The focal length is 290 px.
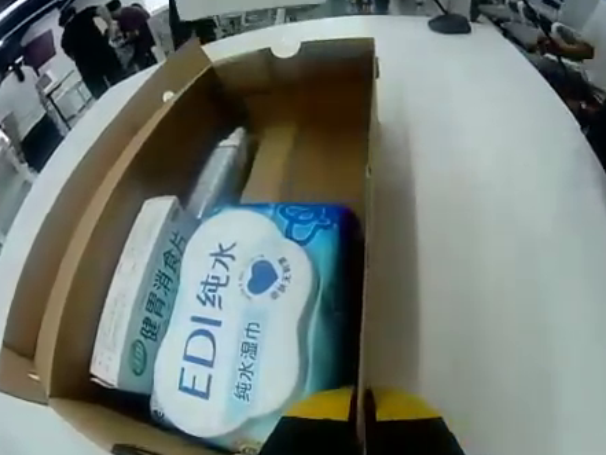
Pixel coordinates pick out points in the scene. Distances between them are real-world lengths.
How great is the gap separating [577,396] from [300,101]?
0.326 meters

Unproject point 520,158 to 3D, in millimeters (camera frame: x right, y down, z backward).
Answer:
(201, -74, -215)

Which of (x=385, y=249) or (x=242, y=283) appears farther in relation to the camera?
(x=385, y=249)

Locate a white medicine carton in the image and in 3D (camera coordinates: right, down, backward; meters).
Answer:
(142, 292), at (-0.089, 0.031, -0.138)

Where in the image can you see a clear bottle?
(216, 175)

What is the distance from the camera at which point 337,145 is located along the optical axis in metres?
0.253

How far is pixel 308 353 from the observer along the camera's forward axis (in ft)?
0.352

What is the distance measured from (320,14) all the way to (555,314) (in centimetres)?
241.1

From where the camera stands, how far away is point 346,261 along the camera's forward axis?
141 mm

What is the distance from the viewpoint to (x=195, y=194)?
0.214 meters

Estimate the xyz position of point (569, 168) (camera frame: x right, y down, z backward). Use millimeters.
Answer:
(262, -72, -197)

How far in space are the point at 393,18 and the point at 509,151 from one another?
0.504 meters

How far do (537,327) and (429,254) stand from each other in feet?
0.303

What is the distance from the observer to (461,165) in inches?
8.76

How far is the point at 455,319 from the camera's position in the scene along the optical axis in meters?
0.153

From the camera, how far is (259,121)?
28.2 centimetres

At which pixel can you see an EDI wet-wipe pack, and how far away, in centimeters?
[245, 326], 11.4 centimeters

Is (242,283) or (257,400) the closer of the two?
(257,400)

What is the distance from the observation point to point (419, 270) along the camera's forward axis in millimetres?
178

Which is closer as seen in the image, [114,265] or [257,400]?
[257,400]
